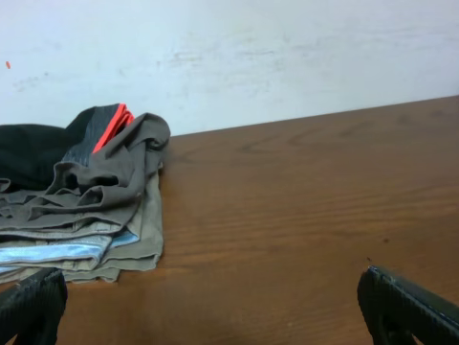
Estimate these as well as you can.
The black cloth located at (14, 152) sits 0.400 m from the gripper's fingertips.
